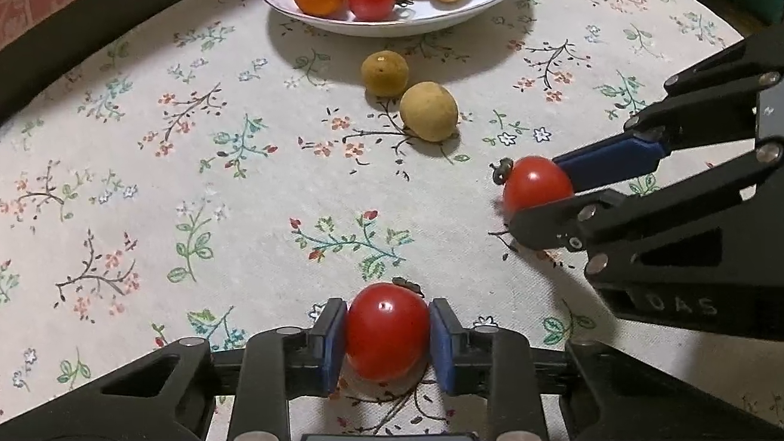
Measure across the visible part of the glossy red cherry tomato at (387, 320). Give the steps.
Physical span ~ 3.3 cm
Edge pixels: (387, 282), (387, 382)
Span in the image = 382 - 282 = 100 px
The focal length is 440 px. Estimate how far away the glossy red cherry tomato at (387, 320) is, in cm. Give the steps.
Depth = focal length * physical span / span in the image = 440 * 3.3 / 100 = 14.5 cm
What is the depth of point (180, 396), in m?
0.069
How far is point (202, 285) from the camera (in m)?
0.185
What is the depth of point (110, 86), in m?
0.266
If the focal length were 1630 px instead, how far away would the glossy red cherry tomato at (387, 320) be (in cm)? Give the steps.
Depth = focal length * physical span / span in the image = 1630 * 3.3 / 100 = 53.8 cm
